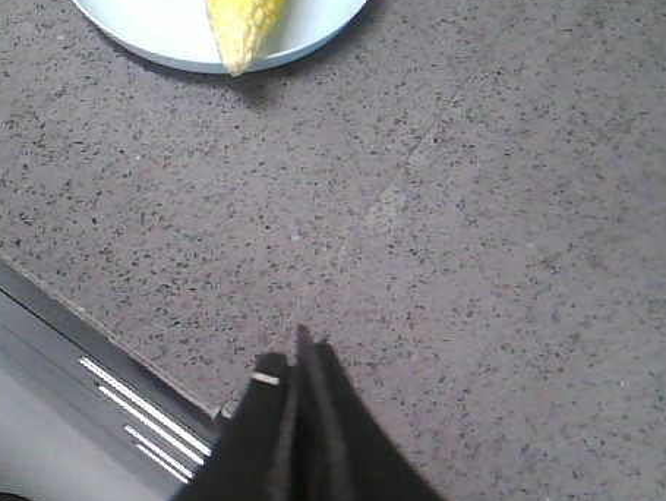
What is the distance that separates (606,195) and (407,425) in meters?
0.16

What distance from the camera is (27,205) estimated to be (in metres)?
0.33

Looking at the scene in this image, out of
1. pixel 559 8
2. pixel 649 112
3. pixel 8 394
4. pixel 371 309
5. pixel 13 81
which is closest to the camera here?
pixel 371 309

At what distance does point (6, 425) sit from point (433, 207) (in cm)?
103.1

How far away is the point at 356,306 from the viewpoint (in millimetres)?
327

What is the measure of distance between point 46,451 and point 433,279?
1.00m

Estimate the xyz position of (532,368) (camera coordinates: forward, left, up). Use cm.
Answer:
(32.4, -8.6, -5.1)

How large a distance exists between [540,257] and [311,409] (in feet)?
0.90

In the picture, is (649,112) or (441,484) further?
(649,112)

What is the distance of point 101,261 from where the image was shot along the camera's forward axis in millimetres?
322

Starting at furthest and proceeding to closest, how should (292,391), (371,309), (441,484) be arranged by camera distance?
(371,309)
(441,484)
(292,391)

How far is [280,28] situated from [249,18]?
52 millimetres

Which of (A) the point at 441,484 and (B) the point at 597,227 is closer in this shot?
(A) the point at 441,484

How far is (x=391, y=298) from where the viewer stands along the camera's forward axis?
33.1 cm

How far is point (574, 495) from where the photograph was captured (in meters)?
0.30

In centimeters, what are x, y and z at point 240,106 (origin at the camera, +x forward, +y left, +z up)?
(36.8, 4.8, 7.5)

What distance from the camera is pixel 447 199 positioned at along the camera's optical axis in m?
0.36

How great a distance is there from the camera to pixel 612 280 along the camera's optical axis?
13.70 inches

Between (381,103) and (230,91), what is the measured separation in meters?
0.08

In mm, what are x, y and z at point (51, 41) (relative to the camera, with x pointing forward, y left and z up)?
(372, 150, 111)

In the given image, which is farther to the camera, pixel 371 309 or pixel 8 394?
pixel 8 394

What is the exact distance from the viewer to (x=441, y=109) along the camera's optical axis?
1.251ft

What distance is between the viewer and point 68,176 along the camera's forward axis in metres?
0.34
